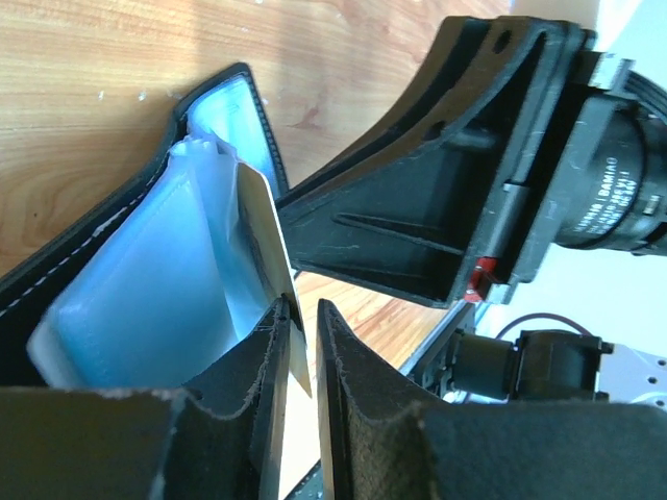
What distance is the spot at pixel x=549, y=348 from the camera at (centimeters)?
43.1
What distance is the spot at pixel x=328, y=368 from the camera at (centimeters)?
9.0
What distance is the spot at pixel x=375, y=348 from the camera at (centimeters)?
33.6
What distance is the spot at pixel x=658, y=318 from the camera at (centimeters)?
67.5
What distance is the spot at pixel x=338, y=161 from the camera at (centimeters)?
17.8
What distance is the spot at pixel x=188, y=139 from the camera at (centimeters)?
14.8
Tell me how far it is between the spot at pixel x=375, y=348 and the spot at pixel x=549, y=348. Use centimeters.
19.6
